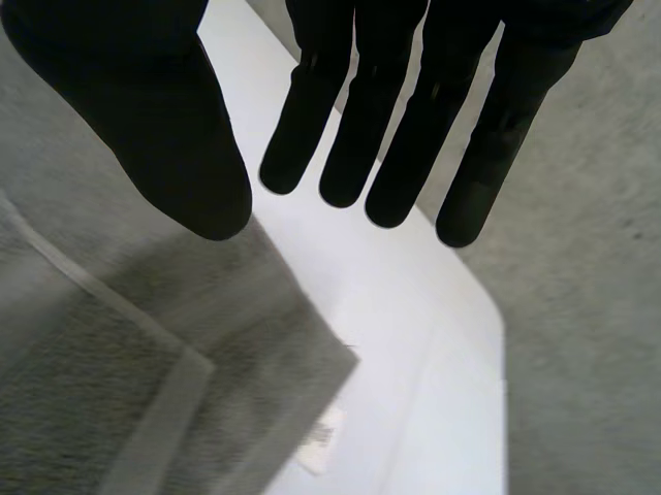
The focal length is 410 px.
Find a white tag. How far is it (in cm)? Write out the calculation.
Location: (313, 454)
Endpoints: (308, 469), (333, 405)
Size in the image = sqrt((333 - 308)^2 + (469 - 405)^2) = 69 px
Actual size: about 4.3 cm
Distance from the camera = focal length * actual size / size in the image = 410 * 4.3 / 69 = 25.6 cm
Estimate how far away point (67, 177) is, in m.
0.217
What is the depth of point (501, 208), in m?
0.593
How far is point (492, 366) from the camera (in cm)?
47.9
